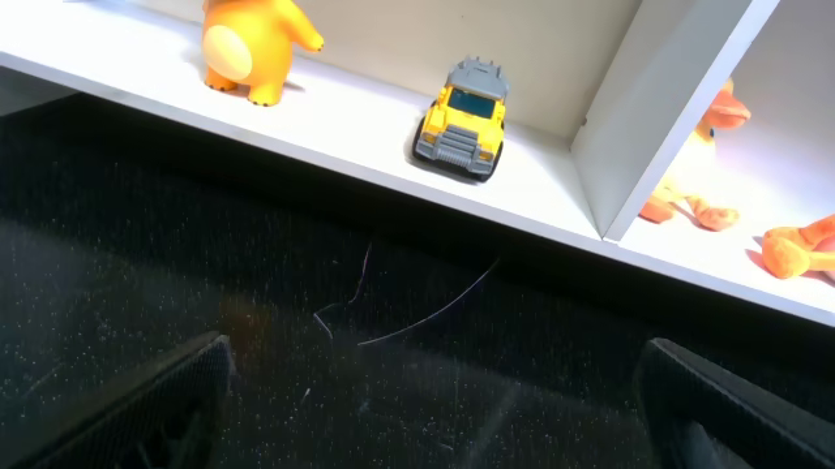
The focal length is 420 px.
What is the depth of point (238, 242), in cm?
34.1
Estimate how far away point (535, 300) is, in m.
0.37
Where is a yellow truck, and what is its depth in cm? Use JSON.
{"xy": [463, 119], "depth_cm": 29.3}
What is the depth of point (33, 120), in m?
0.41
